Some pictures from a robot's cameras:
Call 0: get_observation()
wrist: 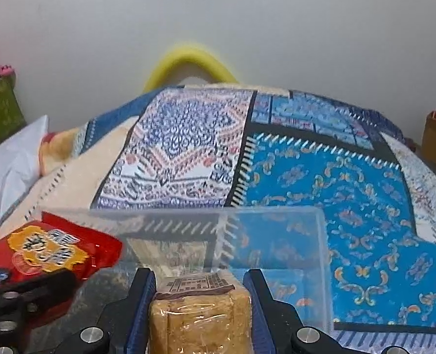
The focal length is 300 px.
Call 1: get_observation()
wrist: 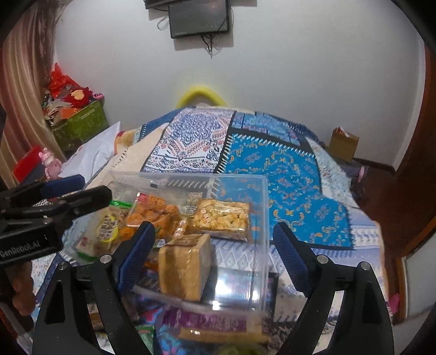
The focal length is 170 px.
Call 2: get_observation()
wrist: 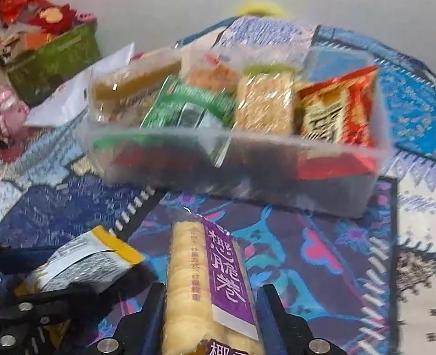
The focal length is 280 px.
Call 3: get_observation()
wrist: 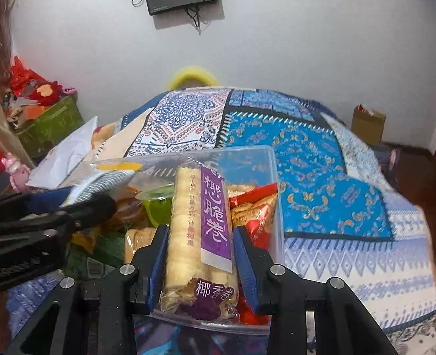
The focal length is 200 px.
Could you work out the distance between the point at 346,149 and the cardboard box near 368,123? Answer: 82.9 cm.
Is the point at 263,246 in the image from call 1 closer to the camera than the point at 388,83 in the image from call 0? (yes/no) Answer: Yes.
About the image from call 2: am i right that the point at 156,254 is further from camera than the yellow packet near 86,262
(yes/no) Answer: Yes.
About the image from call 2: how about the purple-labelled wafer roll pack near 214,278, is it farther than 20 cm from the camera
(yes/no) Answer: No.
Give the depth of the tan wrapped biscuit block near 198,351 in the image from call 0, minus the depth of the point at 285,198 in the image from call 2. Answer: -12.4 cm.
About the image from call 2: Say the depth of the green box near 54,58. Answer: 126.3 cm.
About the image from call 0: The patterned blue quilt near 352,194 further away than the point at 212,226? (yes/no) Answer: Yes.
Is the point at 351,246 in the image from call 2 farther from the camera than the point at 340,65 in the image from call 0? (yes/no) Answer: No.
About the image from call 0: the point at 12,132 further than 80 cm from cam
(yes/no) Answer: Yes.
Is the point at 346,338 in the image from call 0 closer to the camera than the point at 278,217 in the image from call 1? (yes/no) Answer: Yes.
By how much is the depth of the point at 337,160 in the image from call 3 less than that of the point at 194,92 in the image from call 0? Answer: 21.6 cm.
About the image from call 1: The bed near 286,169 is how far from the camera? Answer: 33.9 cm.
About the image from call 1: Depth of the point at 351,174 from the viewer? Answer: 86.9 cm.
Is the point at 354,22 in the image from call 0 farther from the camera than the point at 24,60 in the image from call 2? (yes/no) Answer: No.
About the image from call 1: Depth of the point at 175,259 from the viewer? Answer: 13.5 cm.
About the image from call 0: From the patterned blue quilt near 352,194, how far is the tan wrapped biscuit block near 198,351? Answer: 30.7 cm.
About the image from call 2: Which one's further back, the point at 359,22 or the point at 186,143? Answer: The point at 359,22.
